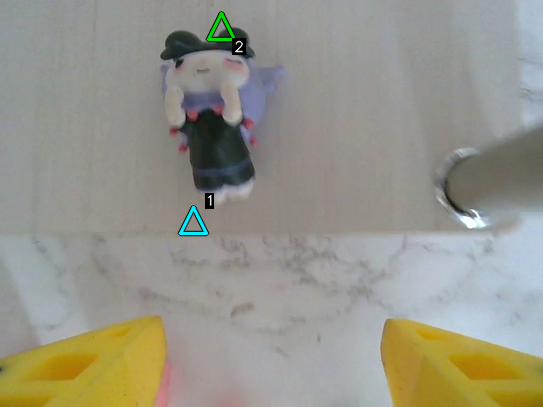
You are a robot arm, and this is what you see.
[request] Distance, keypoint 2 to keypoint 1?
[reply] Approximately 8.3 centimetres
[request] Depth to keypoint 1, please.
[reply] Approximately 13.7 centimetres
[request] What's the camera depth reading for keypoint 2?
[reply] Approximately 14.2 centimetres
